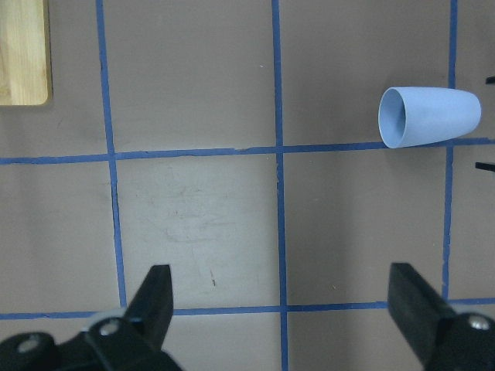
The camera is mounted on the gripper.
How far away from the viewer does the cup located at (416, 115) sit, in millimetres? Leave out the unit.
428
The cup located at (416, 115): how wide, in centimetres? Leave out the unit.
7
